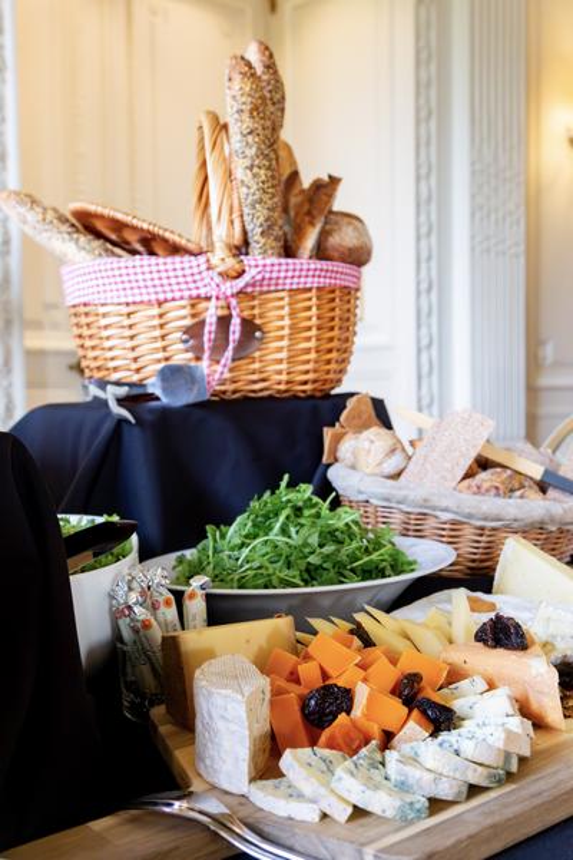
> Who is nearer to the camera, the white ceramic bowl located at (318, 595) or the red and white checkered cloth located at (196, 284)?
The white ceramic bowl sits closer.
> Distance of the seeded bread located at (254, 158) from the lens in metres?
Depth: 2.05 m.
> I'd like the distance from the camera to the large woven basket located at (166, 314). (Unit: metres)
Maybe 2.07 m.
